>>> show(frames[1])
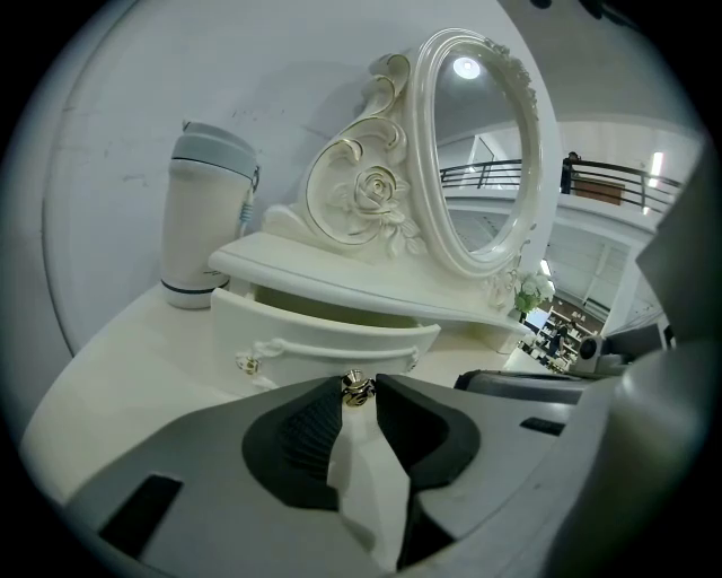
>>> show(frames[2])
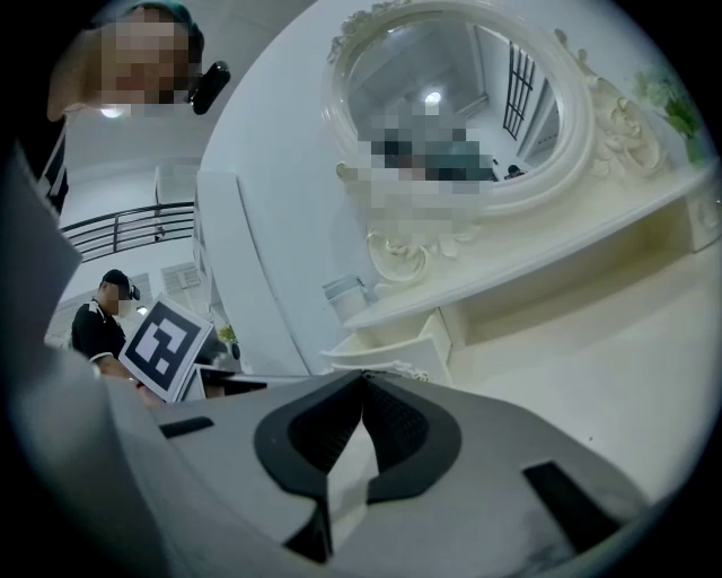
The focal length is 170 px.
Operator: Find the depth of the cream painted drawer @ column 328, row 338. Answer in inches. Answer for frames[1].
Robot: 4.0 inches
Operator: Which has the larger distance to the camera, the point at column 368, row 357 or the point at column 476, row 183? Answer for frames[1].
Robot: The point at column 476, row 183
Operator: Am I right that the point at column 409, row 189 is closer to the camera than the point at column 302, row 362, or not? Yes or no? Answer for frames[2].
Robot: Yes
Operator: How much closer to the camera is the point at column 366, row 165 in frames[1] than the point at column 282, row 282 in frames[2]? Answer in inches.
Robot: 21.5 inches
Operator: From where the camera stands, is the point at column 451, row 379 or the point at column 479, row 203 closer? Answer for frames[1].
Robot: The point at column 451, row 379
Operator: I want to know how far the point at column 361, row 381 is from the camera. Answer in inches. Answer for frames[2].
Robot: 3.9 inches
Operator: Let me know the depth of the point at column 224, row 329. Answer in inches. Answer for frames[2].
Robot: 30.7 inches
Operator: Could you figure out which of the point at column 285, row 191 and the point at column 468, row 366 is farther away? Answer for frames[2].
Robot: The point at column 285, row 191
